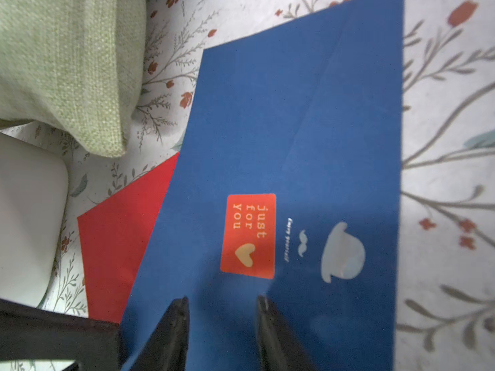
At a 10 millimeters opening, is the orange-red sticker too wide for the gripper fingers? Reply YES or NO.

YES.

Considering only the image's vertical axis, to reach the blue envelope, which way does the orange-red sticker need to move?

Up.

